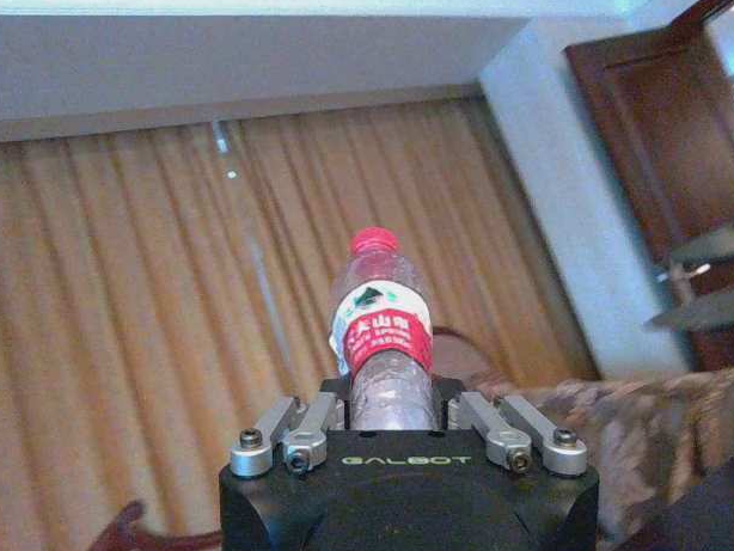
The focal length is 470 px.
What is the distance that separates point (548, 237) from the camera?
8.004ft

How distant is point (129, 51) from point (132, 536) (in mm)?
1518

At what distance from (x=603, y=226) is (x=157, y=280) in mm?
2001

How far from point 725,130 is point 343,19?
1.792m

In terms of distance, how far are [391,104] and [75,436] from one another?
90.35 inches

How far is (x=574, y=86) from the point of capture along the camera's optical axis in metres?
2.175

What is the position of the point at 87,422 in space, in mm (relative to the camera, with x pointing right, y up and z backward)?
(-1060, -559, -1769)

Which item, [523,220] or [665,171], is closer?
[665,171]

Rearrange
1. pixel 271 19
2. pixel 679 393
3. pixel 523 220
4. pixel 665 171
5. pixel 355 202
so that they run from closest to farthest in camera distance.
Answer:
1. pixel 679 393
2. pixel 271 19
3. pixel 665 171
4. pixel 355 202
5. pixel 523 220

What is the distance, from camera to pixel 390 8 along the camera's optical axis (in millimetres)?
1848

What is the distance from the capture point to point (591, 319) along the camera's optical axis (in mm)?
2324

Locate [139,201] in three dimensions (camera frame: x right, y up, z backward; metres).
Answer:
(-1.001, 0.326, -2.065)

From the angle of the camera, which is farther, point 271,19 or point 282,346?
point 282,346

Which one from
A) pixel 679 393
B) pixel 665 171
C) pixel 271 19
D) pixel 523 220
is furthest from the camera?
pixel 523 220

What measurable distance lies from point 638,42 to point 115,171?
2.426 metres

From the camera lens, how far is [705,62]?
2214 mm

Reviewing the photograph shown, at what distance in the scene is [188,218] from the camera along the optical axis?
213.1 cm

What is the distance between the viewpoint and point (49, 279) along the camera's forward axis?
72.81 inches

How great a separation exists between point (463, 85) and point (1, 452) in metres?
2.808

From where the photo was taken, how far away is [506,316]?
8.931 ft

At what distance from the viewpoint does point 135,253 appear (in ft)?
6.559

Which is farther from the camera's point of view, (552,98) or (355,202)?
(355,202)

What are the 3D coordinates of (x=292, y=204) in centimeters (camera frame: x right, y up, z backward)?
(-37.7, 35.6, -238.5)
